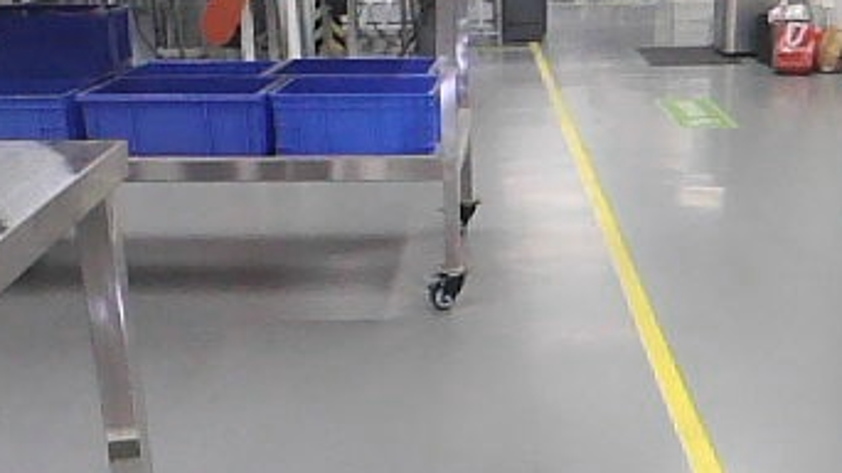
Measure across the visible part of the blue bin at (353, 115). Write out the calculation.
Actual span ≈ 40.6 cm
Edges: (274, 115), (439, 115)
Span in the image = 439 − 274 = 165 px
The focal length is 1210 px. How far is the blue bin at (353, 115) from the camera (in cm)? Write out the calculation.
Distance = focal length × actual span ÷ span in the image = 1210 × 40.6 ÷ 165 = 297.7 cm
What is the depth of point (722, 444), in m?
2.344
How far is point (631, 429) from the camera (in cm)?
240.6
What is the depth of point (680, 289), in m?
3.215
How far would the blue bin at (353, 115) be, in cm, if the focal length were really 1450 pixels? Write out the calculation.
Distance = focal length × actual span ÷ span in the image = 1450 × 40.6 ÷ 165 = 356.8 cm
